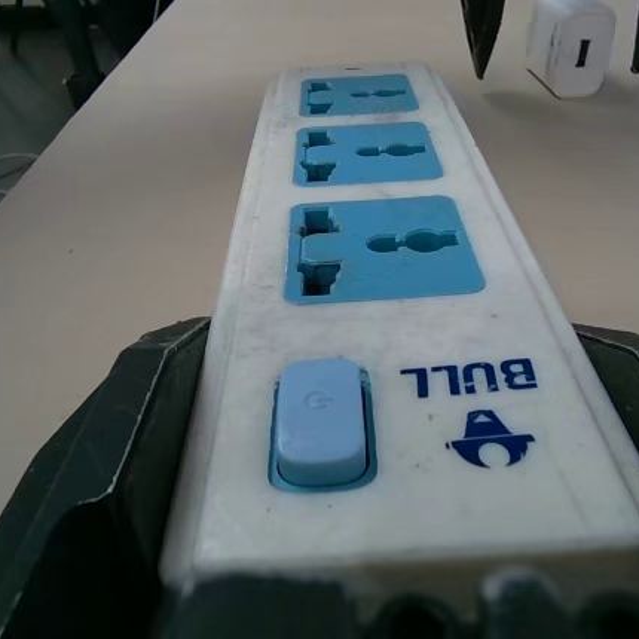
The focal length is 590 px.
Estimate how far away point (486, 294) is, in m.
0.09
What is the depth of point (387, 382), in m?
0.07
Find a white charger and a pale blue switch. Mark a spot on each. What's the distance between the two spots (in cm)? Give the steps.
White charger: at (571, 34), depth: about 24.3 cm
Pale blue switch: at (320, 440), depth: about 6.5 cm
Offset across the image: about 15.6 cm
Depth offset = 24.3 - 6.5 = 17.8 cm
Distance = sqrt(offset across the image^2 + depth offset^2) = sqrt(15.6^2 + 17.8^2) = 23.7 cm
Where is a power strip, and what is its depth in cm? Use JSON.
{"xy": [404, 431], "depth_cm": 6.8}
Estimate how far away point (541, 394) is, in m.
0.07
